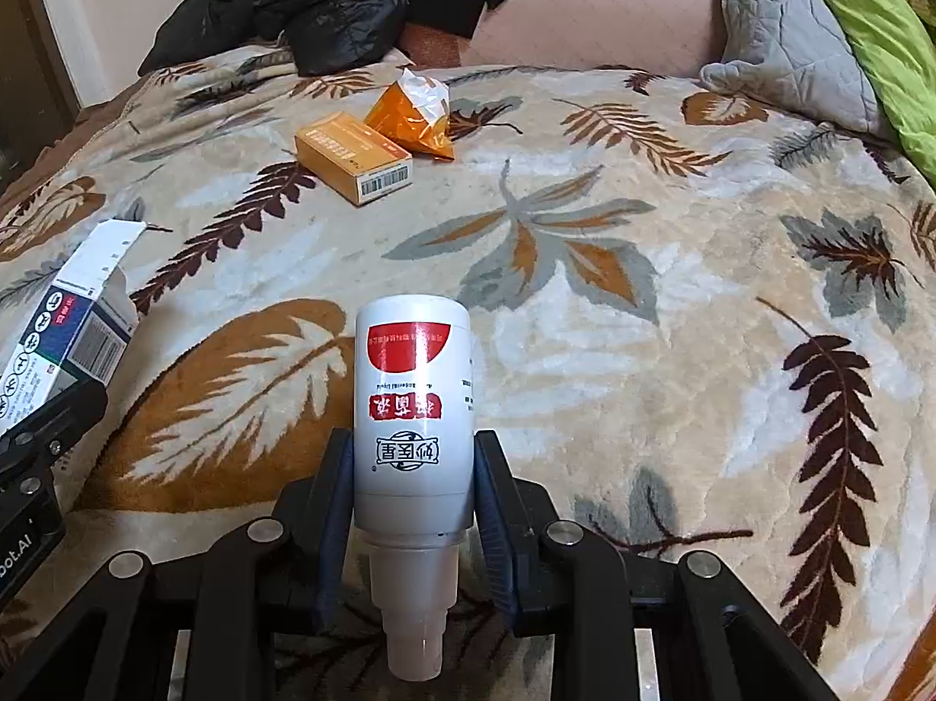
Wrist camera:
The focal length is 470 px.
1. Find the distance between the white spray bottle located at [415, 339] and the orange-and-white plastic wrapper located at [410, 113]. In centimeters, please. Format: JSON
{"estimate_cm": 26.5}
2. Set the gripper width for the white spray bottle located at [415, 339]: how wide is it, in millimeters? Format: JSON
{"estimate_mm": 27}
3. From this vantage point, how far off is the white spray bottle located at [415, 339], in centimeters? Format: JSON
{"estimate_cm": 10.8}
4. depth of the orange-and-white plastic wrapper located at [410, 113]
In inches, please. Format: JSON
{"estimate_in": 12.6}
